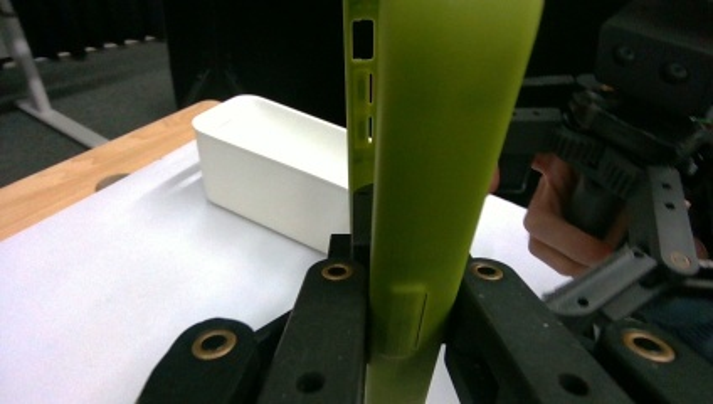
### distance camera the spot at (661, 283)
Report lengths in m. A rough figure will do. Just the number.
0.12

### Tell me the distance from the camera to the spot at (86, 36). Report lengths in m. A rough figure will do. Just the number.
1.97

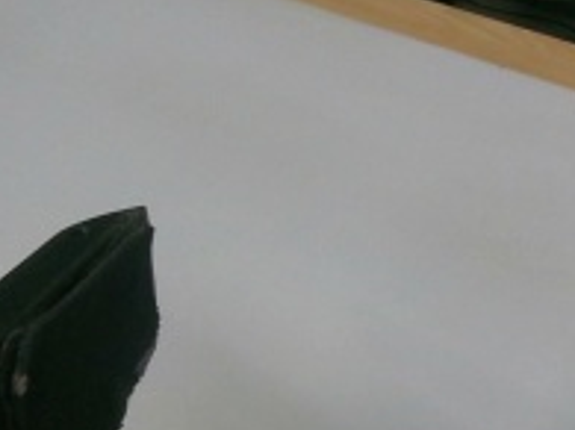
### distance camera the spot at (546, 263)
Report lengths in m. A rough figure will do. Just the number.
0.28

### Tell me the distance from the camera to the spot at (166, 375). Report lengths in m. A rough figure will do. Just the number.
0.25

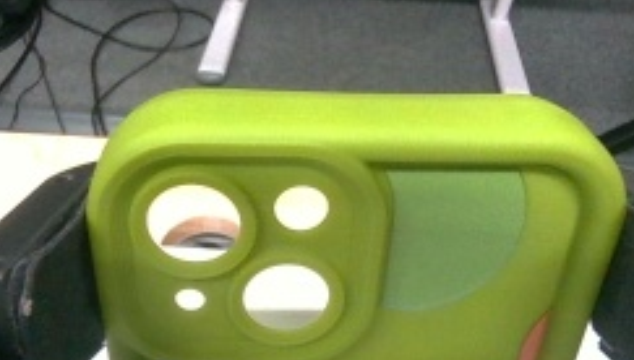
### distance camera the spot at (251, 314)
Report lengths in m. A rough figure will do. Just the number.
0.08

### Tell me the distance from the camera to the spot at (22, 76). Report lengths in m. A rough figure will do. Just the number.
1.38

